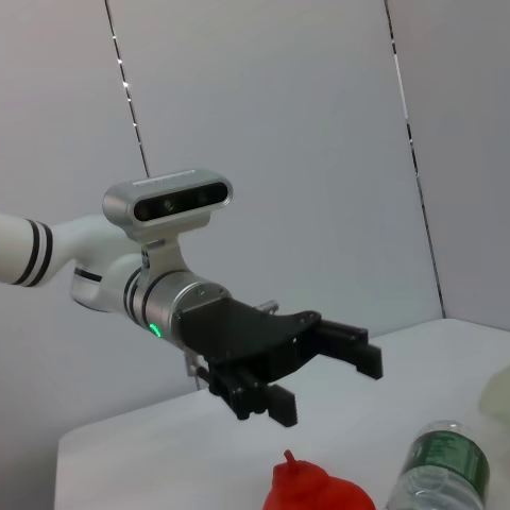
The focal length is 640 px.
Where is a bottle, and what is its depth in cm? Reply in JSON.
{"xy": [445, 470], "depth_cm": 41.9}
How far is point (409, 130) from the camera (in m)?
0.97
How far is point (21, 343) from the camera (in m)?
0.84
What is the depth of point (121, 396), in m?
0.89
